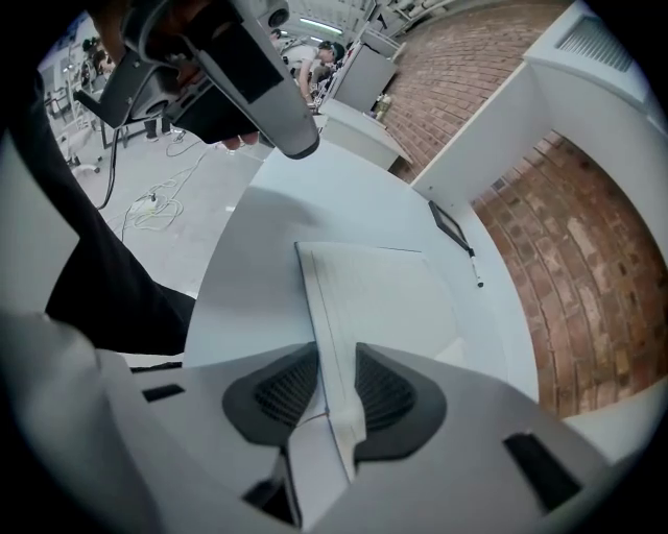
[request] Which one is closer up, the spot at (284, 330) or the spot at (327, 136)?
[reply] The spot at (284, 330)
[request] What's the straight distance from the spot at (284, 330) over to the spot at (387, 156)? Say it as you would aloud.
[reply] One hundred six centimetres
[request] Compare the spot at (205, 280) with the spot at (376, 280): which one is closer to the camera?
[reply] The spot at (205, 280)
